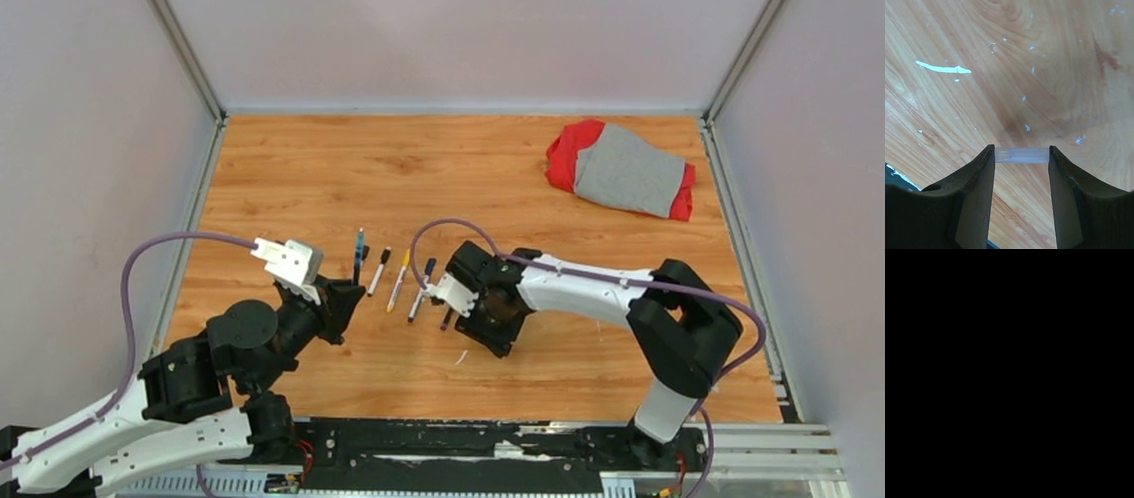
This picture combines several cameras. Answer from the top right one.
- From the camera, how far is the small white scrap @ x=942, y=69? Tell me briefly.
- 13.0 centimeters or so.
- How far away does the spot at x=990, y=216 sit from the point where this was shot? Tell me briefly.
- Depth: 6.9 centimeters.
- What's the camera depth reading for the spot at x=1074, y=92? Tell me briefly.
- 13.1 centimeters.
- Less than 5.9 centimeters between the lens and the spot at x=1010, y=65? True or false?
- false
- What's the camera's distance to the spot at x=1109, y=178? Tell me briefly.
- Roughly 18.4 centimeters.
- Tell me whether the spot at x=1085, y=173 is closer to the camera than the spot at x=999, y=64. True or false?
- true
- How far is the spot at x=1119, y=49 from where the picture was taken? Tell me briefly.
- 11.2 centimeters or so.
